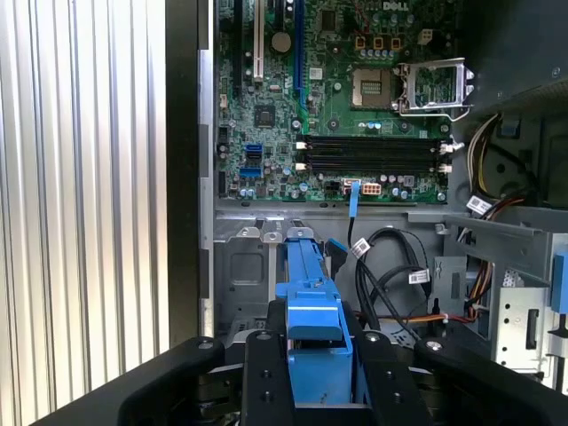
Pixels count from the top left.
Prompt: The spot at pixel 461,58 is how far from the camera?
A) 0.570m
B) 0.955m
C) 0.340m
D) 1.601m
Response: C)

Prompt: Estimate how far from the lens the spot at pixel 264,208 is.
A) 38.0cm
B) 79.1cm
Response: A)

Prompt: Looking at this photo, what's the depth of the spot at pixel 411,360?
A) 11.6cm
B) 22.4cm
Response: A)

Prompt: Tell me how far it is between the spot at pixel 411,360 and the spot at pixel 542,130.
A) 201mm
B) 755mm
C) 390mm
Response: C)

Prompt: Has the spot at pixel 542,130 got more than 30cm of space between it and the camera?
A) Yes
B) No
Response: A)

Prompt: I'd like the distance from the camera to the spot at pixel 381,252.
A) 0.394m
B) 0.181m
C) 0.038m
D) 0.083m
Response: A)

